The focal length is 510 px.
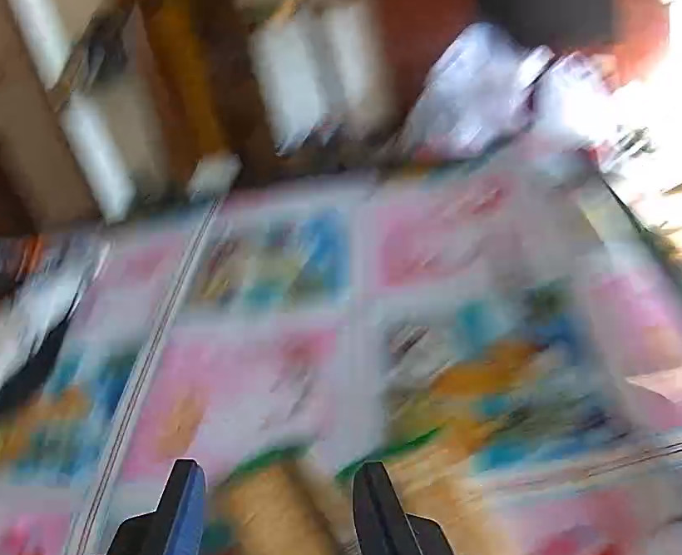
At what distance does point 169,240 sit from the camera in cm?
47.7

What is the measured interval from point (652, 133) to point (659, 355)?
125.8 cm

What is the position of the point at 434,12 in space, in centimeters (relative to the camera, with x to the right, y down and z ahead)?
(28.3, -75.4, 130.1)

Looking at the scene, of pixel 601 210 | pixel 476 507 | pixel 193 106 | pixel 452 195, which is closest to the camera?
pixel 476 507

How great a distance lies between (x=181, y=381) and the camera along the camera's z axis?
321 mm

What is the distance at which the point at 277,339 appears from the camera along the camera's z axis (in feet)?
1.110

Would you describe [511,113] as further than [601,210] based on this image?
Yes

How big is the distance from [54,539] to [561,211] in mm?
413

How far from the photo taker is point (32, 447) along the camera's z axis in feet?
0.959

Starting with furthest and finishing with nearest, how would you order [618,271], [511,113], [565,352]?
[511,113]
[618,271]
[565,352]

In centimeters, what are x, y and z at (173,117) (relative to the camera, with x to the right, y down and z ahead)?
(-45.5, -45.9, 133.2)

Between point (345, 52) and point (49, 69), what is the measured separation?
0.821 metres

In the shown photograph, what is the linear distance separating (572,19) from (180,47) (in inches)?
45.45

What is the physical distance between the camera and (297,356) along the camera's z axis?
32.4 centimetres

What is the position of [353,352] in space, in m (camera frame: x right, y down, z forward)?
(0.008, 0.047, 0.317)

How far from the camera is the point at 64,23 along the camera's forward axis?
1.178 metres

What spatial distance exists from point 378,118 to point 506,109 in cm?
42.8

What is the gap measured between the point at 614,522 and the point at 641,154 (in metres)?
1.324

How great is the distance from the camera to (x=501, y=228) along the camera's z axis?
1.233 feet

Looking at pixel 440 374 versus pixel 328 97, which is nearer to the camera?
pixel 440 374

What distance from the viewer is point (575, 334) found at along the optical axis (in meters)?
0.279

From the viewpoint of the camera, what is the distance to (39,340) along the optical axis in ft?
1.197

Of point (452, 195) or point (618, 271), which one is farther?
point (452, 195)
